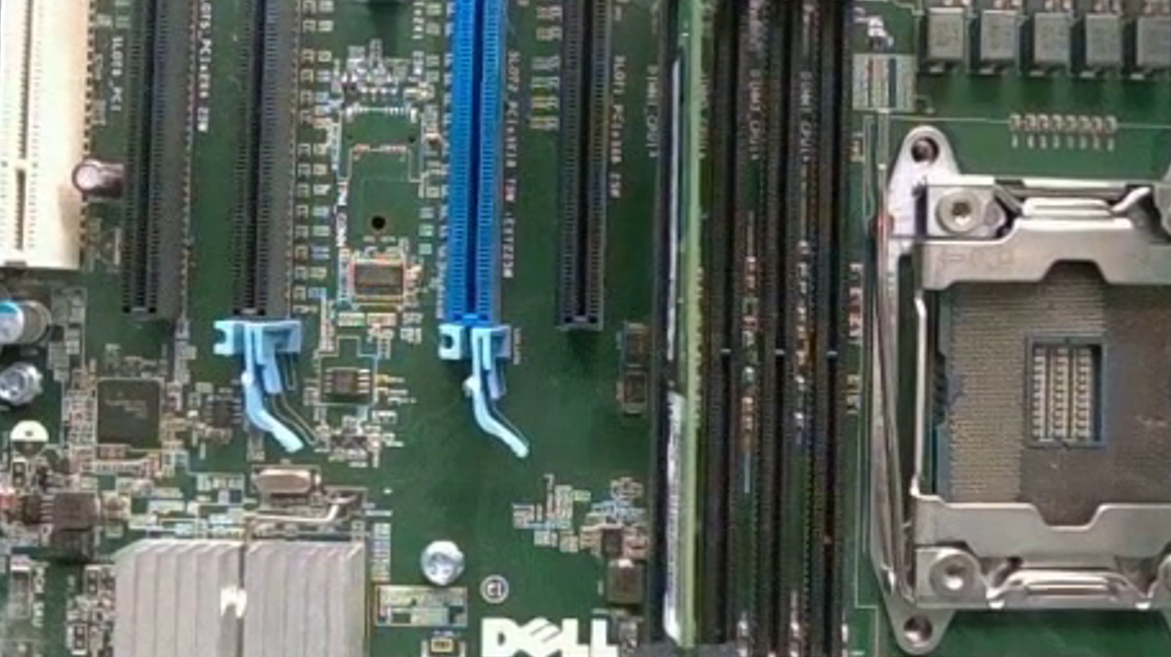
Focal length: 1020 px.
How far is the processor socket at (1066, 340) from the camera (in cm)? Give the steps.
True size ~ 8.3 cm
Endpoints: (1064, 608), (1068, 179)
Size in the image = sqrt((1068 - 1064)**2 + (608 - 179)**2) = 429 px
Depth = focal length * true size / size in the image = 1020 * 8.3 / 429 = 19.7 cm
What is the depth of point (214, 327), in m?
0.196
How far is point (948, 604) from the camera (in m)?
0.193
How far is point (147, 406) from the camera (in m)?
0.195
